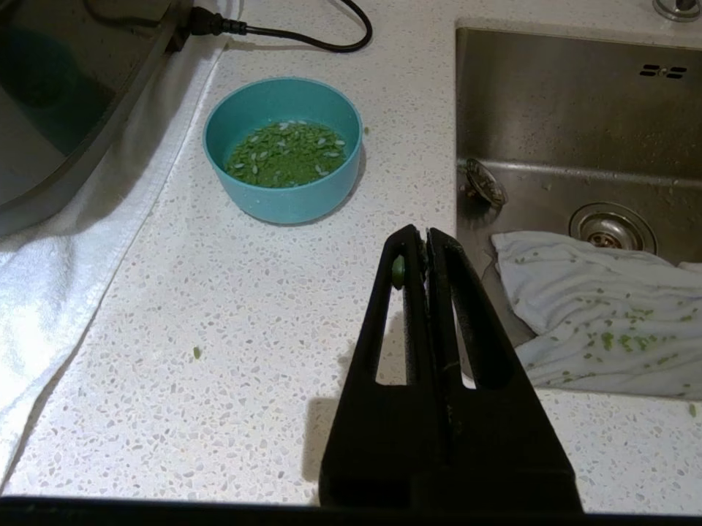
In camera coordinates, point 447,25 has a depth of 44.9 centimetres.
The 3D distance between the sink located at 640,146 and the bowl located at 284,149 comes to 44.1 centimetres.
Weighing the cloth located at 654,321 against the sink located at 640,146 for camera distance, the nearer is the cloth.
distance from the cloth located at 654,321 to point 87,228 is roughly 51.9 centimetres
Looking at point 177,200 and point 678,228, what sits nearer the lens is point 177,200.
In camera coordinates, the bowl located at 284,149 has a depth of 35.5 centimetres.
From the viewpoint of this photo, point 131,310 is 30.4 centimetres away.
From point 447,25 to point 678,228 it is 36.8 centimetres.
